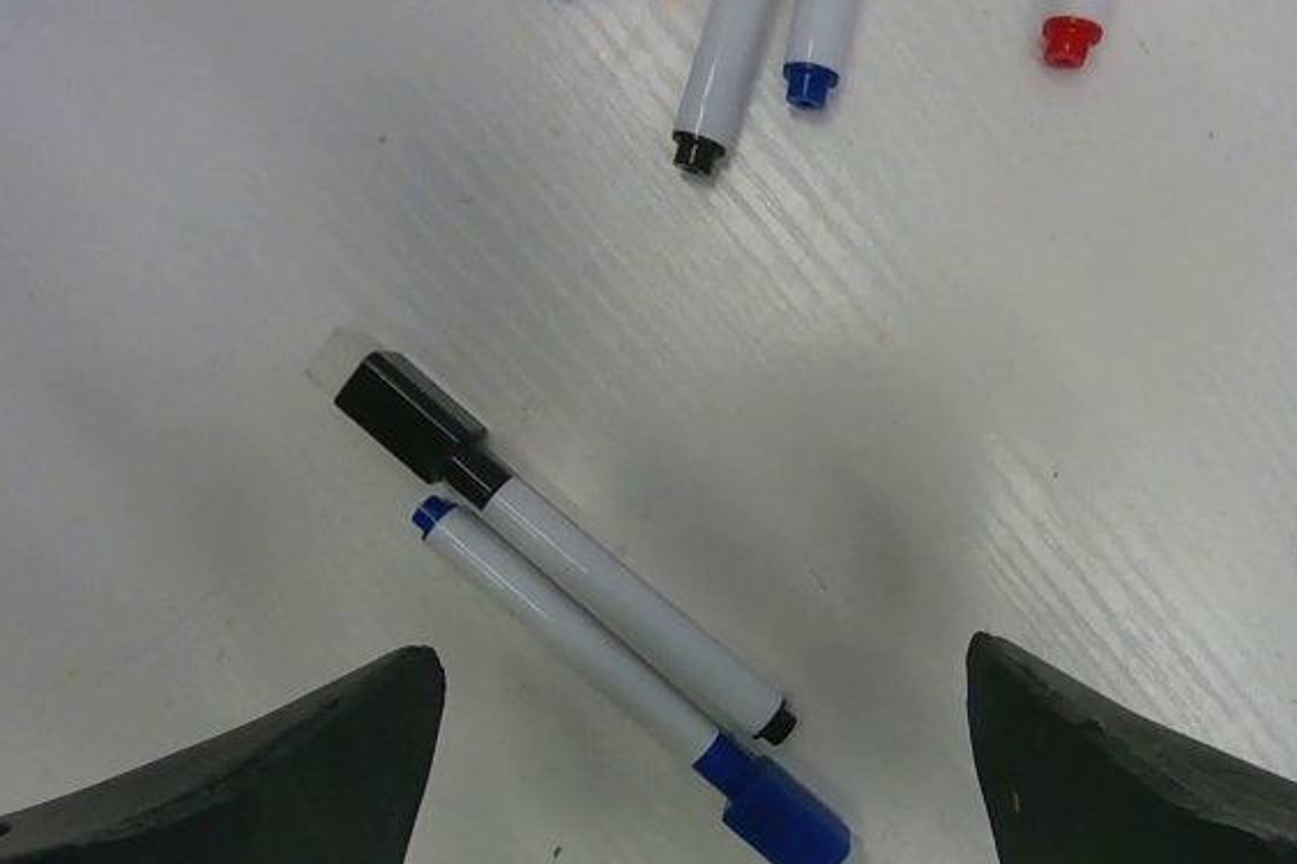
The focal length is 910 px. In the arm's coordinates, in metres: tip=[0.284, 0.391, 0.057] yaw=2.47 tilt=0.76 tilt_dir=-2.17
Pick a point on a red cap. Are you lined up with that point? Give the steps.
Red cap: at (1074, 35)
Where the gripper would land if lowered vertically: (716, 625)
Offset right in the picture ≈ 0.062 m
Offset up in the picture ≈ 0.100 m
Picture right, in the arm's axes = (cos(yaw), sin(yaw)) = (cos(2.47), sin(2.47)) = (-0.783, 0.622)
Picture up, in the arm's axes = (-sin(yaw), cos(yaw)) = (-0.622, -0.783)
Move = offset right × picture right + offset up × picture up = 0.062 × (-0.783, 0.622) + 0.100 × (-0.622, -0.783) = (-0.111, -0.040) m
New position = tip + move = (0.284, 0.391) + (-0.111, -0.040) = (0.173, 0.351) m
Length of the move = √((-0.111)² + (-0.040)²) = 0.118 m
Lined up (within 0.02 m)? 0.118 ≥ 0.02, so no
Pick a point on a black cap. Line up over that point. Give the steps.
Black cap: at (392, 399)
Where the gripper would land if lowered vertically: (716, 625)
Offset right in the picture ≈ -0.056 m
Offset up in the picture ≈ 0.043 m
Picture right, in the arm's axes = (cos(yaw), sin(yaw)) = (cos(2.47), sin(2.47)) = (-0.783, 0.622)
Picture up, in the arm's axes = (-sin(yaw), cos(yaw)) = (-0.622, -0.783)
Move = offset right × picture right + offset up × picture up = -0.056 × (-0.783, 0.622) + 0.043 × (-0.622, -0.783) = (0.017, -0.069) m
New position = tip + move = (0.284, 0.391) + (0.017, -0.069) = (0.301, 0.322) m
Length of the move = √(0.017² + (-0.069)²) = 0.071 m
Lined up before the move (within 0.02 m)? 0.071 ≥ 0.02, so no
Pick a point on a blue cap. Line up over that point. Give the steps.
Blue cap: at (777, 814)
Where the gripper would land if lowered vertically: (716, 625)
Offset right in the picture ≈ 0.012 m
Offset up in the picture ≈ -0.035 m
Picture right, in the arm's axes = (cos(yaw), sin(yaw)) = (cos(2.47), sin(2.47)) = (-0.783, 0.622)
Picture up, in the arm's axes = (-sin(yaw), cos(yaw)) = (-0.622, -0.783)
Move = offset right × picture right + offset up × picture up = 0.012 × (-0.783, 0.622) + (-0.035) × (-0.622, -0.783) = (0.012, 0.035) m
New position = tip + move = (0.284, 0.391) + (0.012, 0.035) = (0.296, 0.426) m
Length of the move = √(0.012² + 0.035²) = 0.037 m
Lined up before the move (within 0.02 m)? 0.037 ≥ 0.02, so no
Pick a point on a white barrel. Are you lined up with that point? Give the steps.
White barrel: at (459, 537)
Where the gripper would land if lowered vertically: (716, 625)
Offset right in the picture ≈ -0.048 m
Offset up in the picture ≈ 0.017 m
Picture right, in the arm's axes = (cos(yaw), sin(yaw)) = (cos(2.47), sin(2.47)) = (-0.783, 0.622)
Picture up, in the arm's axes = (-sin(yaw), cos(yaw)) = (-0.622, -0.783)
Move = offset right × picture right + offset up × picture up = -0.048 × (-0.783, 0.622) + 0.017 × (-0.622, -0.783) = (0.027, -0.043) m
New position = tip + move = (0.284, 0.391) + (0.027, -0.043) = (0.311, 0.348) m
Length of the move = √(0.027² + (-0.043)²) = 0.051 m
Lined up (within 0.02 m)? 0.051 ≥ 0.02, so no
